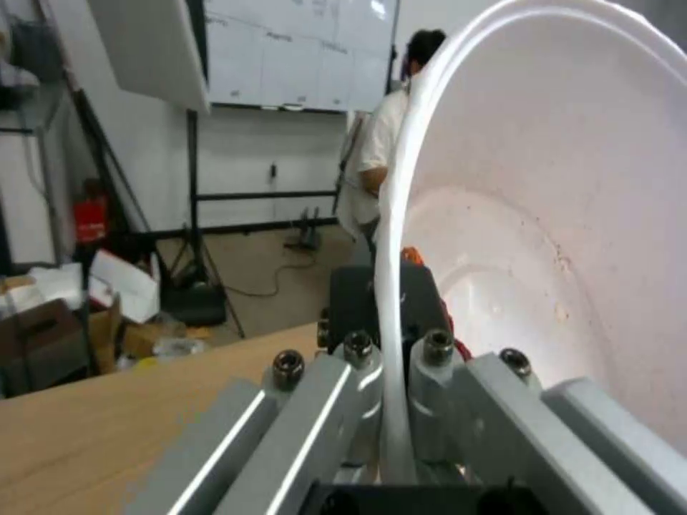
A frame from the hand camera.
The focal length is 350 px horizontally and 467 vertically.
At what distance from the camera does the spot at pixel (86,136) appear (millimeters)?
2112 mm
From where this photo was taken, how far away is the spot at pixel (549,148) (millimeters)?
205 mm
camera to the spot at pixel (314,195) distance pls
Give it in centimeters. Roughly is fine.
305 cm
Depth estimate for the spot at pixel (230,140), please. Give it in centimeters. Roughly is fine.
262 cm
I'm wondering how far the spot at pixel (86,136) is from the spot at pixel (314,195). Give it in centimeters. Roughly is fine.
164 cm
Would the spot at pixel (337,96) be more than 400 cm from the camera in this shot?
nope
